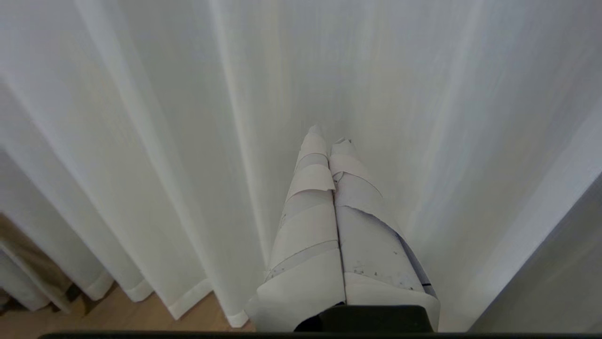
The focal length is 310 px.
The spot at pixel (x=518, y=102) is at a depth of 14.6 in.
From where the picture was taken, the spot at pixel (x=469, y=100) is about 15.7 in away.
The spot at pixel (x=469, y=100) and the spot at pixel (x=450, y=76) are 1.6 in apart.
